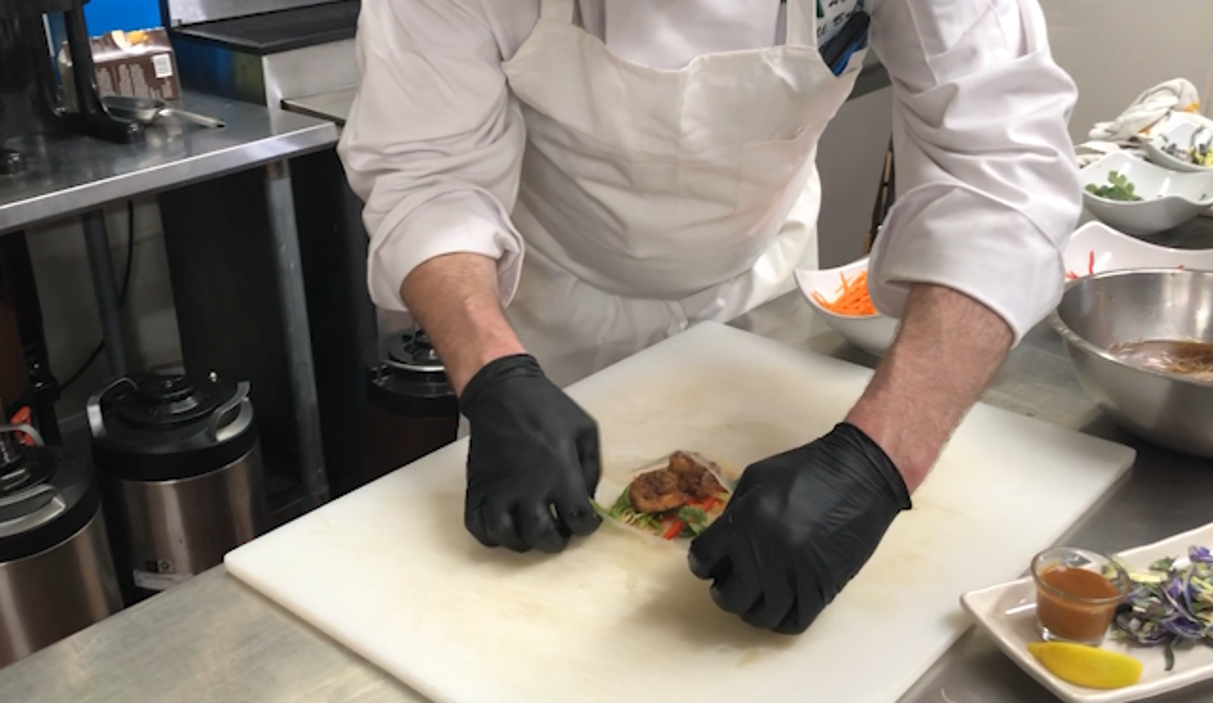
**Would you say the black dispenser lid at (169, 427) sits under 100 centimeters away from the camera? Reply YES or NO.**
NO

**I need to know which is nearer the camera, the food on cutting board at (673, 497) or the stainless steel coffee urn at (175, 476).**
the food on cutting board

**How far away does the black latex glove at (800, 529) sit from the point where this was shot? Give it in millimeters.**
1288 millimeters

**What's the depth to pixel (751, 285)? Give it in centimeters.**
180.1 centimeters

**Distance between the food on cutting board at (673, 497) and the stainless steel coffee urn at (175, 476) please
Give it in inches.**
35.9 inches

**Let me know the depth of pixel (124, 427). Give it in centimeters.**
212.4 centimeters

